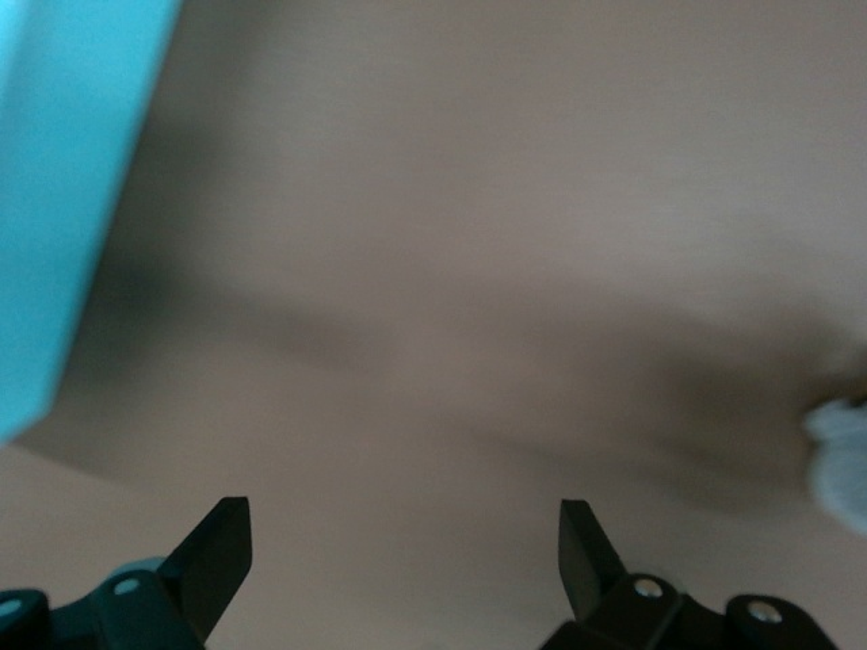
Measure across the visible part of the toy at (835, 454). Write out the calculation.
True span ≈ 6.7 cm
Edges: (835, 400), (835, 516)
Span in the image = 516 - 400 = 116 px
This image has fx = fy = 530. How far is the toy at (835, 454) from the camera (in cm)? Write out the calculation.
Depth = focal length × true span / span in the image = 530 × 6.7 / 116 = 30.6 cm
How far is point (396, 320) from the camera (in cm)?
29.3
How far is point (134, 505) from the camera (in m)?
0.321
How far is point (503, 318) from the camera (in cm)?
29.3
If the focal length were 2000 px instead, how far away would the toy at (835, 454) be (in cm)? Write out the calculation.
Depth = focal length × true span / span in the image = 2000 × 6.7 / 116 = 115.5 cm
